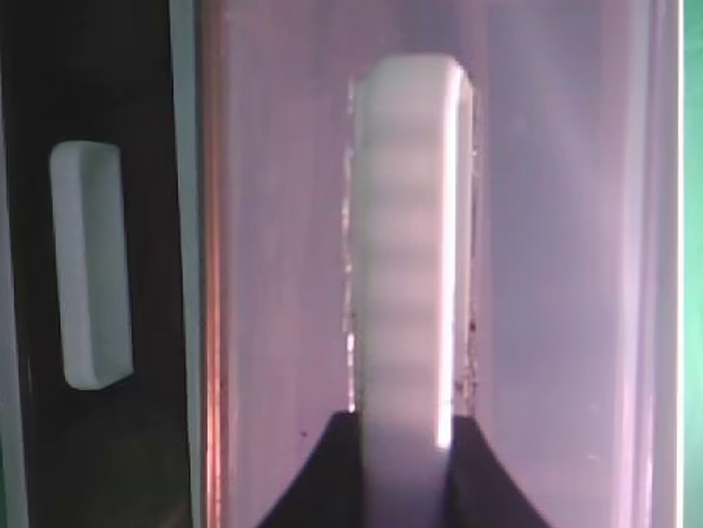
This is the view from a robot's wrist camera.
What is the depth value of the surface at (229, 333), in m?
0.331 m.

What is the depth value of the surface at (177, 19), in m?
0.328 m.

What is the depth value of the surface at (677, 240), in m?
0.267 m.

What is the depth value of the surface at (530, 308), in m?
0.287 m.

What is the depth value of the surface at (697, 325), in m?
0.474 m.

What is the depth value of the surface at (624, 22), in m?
0.269 m.

